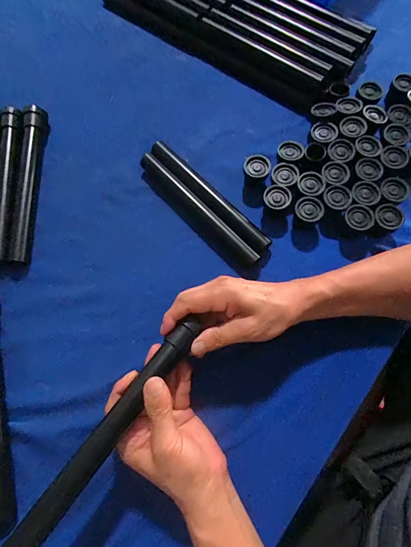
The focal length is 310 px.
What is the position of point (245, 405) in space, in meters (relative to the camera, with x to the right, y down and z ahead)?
(0.047, 0.155, 0.367)

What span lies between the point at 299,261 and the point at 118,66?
17.31 inches

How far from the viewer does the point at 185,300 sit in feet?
1.018

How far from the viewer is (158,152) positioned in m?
0.443

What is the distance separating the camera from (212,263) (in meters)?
0.415

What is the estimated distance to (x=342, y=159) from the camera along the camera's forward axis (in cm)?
41.5

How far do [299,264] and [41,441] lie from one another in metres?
0.372

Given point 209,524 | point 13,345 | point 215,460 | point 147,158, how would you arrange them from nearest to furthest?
1. point 209,524
2. point 215,460
3. point 13,345
4. point 147,158

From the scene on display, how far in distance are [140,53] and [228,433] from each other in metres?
0.583

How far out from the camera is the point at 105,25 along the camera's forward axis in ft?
1.749

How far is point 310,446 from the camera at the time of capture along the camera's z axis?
348mm

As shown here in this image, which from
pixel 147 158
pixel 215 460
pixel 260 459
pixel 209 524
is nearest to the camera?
pixel 209 524

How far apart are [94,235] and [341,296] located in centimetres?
32.4

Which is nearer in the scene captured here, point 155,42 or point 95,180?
point 95,180

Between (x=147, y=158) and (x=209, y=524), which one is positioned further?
(x=147, y=158)

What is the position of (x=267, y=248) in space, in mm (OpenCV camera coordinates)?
(81, -32, 405)

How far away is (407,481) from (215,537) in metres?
0.236

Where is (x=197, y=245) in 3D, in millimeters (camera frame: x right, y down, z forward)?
(-11, -37, 421)

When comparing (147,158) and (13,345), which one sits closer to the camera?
(13,345)

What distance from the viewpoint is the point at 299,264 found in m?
0.405

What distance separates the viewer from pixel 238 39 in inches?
18.85

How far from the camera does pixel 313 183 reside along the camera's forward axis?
0.407 metres

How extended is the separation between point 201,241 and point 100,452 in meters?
0.264
